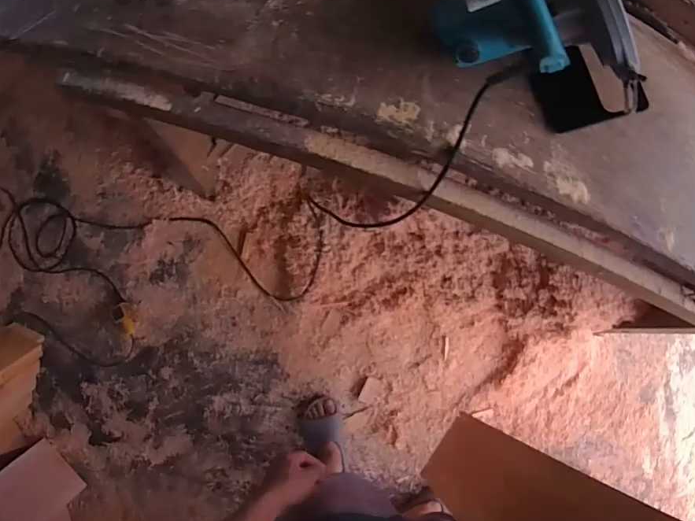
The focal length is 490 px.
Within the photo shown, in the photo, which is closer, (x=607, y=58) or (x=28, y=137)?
(x=607, y=58)

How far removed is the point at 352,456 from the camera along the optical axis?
1.299m

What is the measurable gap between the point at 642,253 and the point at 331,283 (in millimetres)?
842

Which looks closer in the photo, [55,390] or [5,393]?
[5,393]

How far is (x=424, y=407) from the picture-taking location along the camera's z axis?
4.308 feet

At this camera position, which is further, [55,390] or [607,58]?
[55,390]

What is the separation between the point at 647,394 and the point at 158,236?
1.683 m

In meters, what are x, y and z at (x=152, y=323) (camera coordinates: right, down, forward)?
(-0.564, 0.176, 1.311)

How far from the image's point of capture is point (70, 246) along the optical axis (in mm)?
1298

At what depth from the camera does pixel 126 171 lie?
4.406 feet

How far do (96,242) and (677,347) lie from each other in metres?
1.987

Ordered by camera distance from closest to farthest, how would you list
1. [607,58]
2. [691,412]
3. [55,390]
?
[607,58] < [55,390] < [691,412]

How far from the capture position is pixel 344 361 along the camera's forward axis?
131.2 centimetres

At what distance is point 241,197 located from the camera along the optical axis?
130.8 cm

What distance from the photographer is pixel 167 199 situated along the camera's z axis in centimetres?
134.1

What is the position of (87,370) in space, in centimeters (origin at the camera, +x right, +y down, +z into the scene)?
(-77.4, 31.6, 126.4)

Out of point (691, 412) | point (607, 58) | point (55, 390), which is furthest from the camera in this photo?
point (691, 412)

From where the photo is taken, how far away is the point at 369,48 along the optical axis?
0.553 meters

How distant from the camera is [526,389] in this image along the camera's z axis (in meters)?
1.342

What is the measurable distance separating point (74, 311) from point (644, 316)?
60.78 inches

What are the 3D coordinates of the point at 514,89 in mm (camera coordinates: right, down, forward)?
(211, -219, 560)

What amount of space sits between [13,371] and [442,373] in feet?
3.826

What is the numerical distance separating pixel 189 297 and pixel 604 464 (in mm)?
1441
